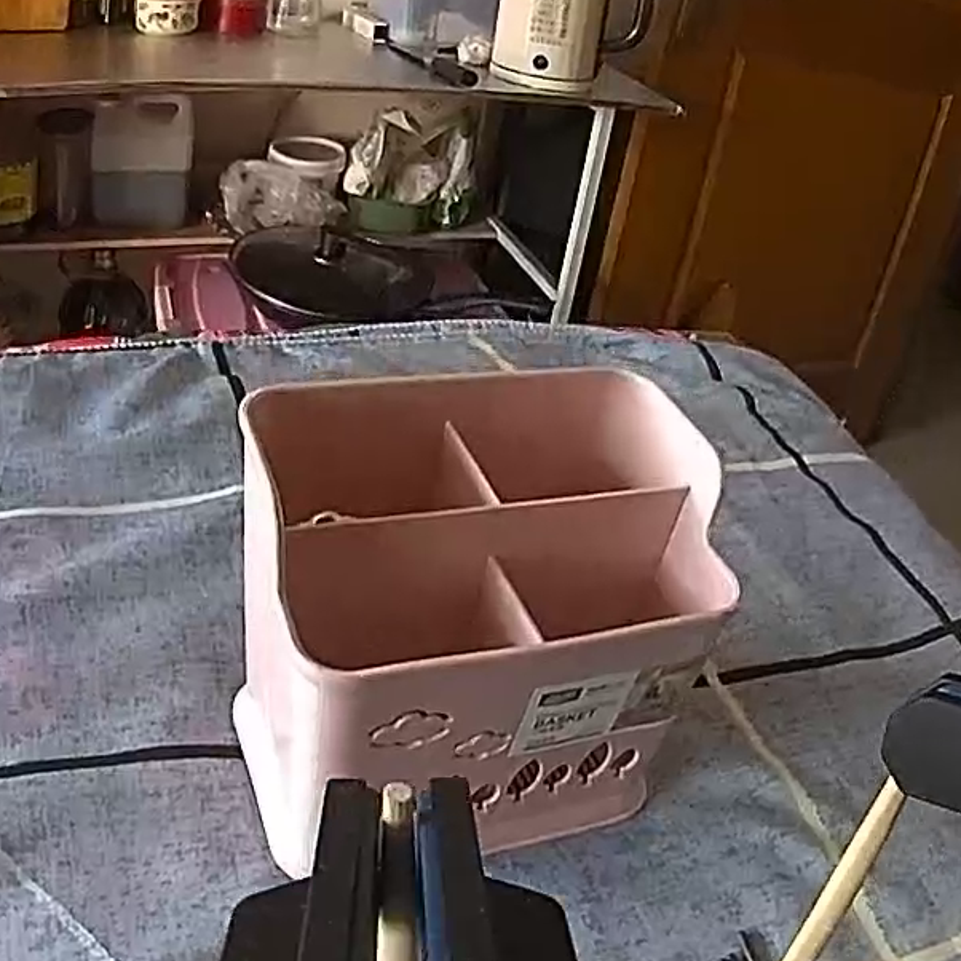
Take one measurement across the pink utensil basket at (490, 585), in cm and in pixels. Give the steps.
Physical size ~ 17.1 cm
Edges: (471, 375), (496, 850)
Apparent size = sqrt((496 - 471)**2 + (850 - 375)**2) = 476 px
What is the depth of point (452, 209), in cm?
160.8
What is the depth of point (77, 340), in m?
1.603
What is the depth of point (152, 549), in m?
0.440
